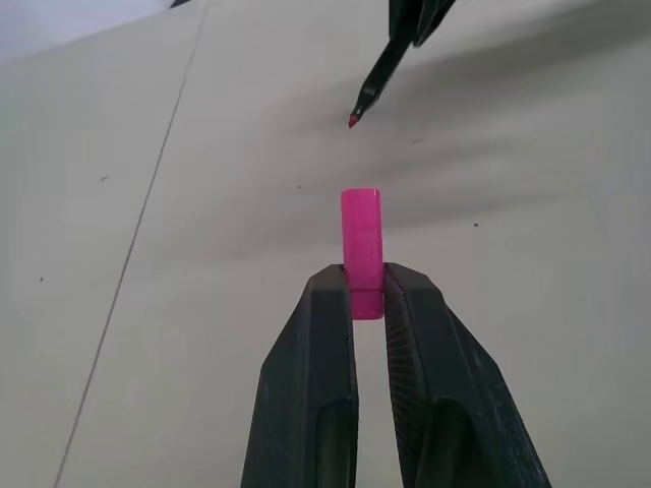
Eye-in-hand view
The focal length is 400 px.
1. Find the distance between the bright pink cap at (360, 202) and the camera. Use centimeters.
Its depth is about 9.8 centimeters.
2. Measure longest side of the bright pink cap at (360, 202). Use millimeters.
I'd put the bright pink cap at (360, 202) at 32 millimeters.
